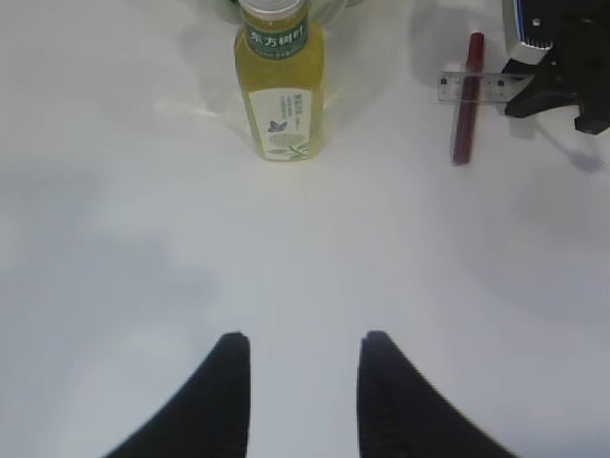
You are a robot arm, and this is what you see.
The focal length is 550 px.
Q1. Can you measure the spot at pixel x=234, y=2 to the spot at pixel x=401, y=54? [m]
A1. It comes to 0.165 meters.

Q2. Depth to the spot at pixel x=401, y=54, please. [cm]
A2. Somewhere near 51.9 centimeters.

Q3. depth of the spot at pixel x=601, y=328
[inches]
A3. Approximately 17.5 inches.

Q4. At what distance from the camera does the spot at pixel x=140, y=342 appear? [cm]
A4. 44.7 centimeters.

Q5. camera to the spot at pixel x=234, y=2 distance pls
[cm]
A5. The spot at pixel x=234, y=2 sits about 52.1 centimeters away.

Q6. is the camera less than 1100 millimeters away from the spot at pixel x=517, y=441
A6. Yes

